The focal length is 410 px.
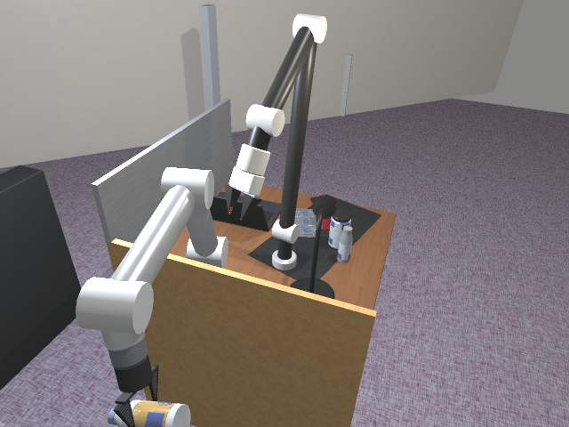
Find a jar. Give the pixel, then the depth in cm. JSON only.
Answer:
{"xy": [338, 227], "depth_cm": 147.3}

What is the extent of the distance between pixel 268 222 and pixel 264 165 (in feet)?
2.157

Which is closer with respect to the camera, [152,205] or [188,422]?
[188,422]

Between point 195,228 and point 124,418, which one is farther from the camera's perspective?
point 195,228

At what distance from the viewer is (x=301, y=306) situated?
3.542ft

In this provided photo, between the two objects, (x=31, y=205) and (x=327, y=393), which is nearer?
(x=327, y=393)

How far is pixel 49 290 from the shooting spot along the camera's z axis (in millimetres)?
1874

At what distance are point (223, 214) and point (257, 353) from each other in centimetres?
56.3

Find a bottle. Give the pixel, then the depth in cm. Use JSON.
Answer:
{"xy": [155, 414], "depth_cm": 78.1}

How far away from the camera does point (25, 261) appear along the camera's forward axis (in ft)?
5.630

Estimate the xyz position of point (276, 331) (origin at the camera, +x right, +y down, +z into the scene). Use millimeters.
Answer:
(-24, 336, 1168)

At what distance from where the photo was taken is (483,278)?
2444 mm

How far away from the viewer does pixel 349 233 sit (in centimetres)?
140.4

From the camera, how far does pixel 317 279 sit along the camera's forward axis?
1.363m

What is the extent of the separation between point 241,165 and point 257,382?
2.445ft

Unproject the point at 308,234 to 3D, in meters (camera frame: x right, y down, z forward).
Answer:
(0.091, 0.081, 1.584)

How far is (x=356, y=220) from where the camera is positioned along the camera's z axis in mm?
1699

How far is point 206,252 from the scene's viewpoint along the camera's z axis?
1155 millimetres

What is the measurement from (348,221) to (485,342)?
114.1 centimetres
